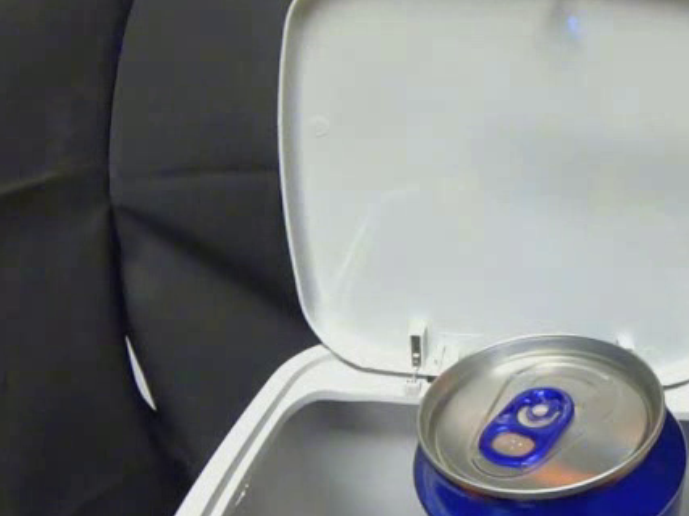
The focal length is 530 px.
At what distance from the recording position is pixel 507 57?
0.20 meters

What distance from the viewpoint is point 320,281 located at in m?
0.27

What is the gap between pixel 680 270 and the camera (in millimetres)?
207

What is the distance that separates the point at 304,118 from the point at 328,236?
0.07m

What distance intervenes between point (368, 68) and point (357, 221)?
0.272 feet

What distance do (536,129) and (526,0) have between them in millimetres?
68

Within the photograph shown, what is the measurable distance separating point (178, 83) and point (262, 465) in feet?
1.61

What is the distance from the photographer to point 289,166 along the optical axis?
0.24 metres

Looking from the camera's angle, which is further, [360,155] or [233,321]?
[233,321]

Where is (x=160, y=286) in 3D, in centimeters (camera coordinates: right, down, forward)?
(-23.7, 2.9, 62.6)

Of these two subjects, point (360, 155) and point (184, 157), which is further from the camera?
point (184, 157)

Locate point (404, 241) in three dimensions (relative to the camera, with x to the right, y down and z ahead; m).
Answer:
(0.029, -0.009, 0.251)

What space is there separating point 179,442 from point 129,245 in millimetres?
313

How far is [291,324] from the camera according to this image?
0.58m

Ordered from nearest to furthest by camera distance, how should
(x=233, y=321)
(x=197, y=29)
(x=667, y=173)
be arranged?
(x=667, y=173) → (x=197, y=29) → (x=233, y=321)

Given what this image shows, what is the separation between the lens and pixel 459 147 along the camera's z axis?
0.23 metres

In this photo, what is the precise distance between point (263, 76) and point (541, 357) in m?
0.46

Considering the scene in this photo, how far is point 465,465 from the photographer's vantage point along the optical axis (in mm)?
93

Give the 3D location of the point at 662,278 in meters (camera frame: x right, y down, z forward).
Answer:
(0.150, 0.008, 0.212)

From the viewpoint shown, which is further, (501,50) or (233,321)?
(233,321)

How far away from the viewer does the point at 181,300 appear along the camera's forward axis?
0.62 m

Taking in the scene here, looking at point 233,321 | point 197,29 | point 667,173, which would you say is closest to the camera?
point 667,173

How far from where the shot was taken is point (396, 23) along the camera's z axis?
0.678 feet
